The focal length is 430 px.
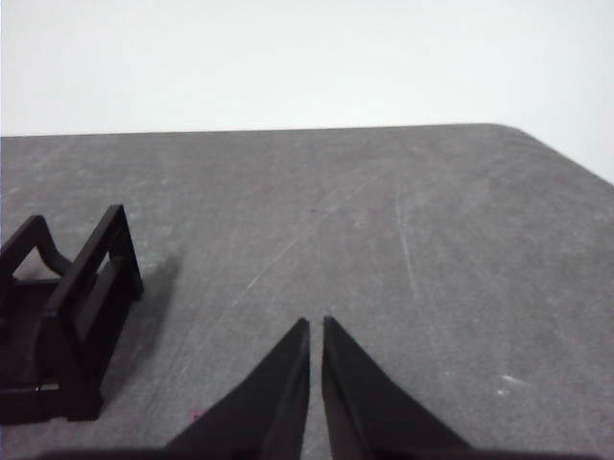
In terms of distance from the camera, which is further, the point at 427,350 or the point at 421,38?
the point at 421,38

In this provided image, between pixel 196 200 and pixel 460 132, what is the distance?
45.0cm

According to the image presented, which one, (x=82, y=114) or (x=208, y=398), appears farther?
(x=82, y=114)

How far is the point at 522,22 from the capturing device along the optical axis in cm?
65.5

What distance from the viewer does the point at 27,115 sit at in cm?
66.1

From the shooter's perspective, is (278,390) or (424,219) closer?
(278,390)

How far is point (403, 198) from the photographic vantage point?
0.495 metres

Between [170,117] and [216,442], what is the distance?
68.2 centimetres

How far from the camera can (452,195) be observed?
1.663 feet

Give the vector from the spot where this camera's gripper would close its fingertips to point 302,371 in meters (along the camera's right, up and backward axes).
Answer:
(-0.004, -0.003, 0.024)

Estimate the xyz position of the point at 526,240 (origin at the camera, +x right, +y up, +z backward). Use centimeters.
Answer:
(20.4, -1.1, -41.9)

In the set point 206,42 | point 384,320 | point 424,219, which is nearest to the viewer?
point 384,320

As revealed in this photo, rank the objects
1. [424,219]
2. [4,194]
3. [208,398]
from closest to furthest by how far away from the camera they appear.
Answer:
[208,398] → [424,219] → [4,194]

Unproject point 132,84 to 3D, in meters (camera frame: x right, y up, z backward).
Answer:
(-0.273, 0.217, -0.654)

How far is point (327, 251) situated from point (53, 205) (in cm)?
30.7

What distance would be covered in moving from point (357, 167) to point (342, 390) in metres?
0.510

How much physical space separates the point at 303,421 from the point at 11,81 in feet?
2.430

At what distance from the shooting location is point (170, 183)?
525 millimetres

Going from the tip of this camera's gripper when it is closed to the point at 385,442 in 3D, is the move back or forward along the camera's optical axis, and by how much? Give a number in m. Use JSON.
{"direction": "back", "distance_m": 0.056}

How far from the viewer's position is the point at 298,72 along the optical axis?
2.181ft

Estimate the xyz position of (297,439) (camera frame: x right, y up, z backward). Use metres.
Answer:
(-0.004, -0.048, -0.100)

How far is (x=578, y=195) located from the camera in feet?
1.668

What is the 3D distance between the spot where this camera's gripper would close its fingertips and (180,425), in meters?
0.163

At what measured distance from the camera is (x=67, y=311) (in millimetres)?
220

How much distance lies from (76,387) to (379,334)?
0.619ft

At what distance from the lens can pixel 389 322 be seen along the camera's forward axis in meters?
0.317

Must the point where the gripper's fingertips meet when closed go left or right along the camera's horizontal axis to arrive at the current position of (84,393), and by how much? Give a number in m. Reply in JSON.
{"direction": "left", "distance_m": 0.127}
